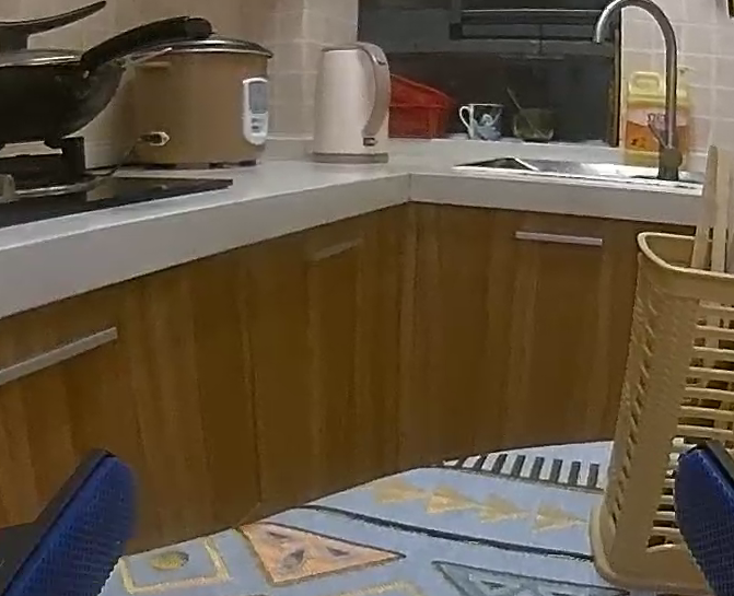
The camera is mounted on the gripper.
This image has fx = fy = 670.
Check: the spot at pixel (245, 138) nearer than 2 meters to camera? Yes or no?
Yes.
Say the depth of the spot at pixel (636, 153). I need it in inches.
56.1 inches.
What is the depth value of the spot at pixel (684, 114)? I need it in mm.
1375 millimeters.
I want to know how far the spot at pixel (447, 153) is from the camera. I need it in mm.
1454 millimeters.
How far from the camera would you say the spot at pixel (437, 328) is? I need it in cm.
119.1 centimeters.
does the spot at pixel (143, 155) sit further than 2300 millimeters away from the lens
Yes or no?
No.
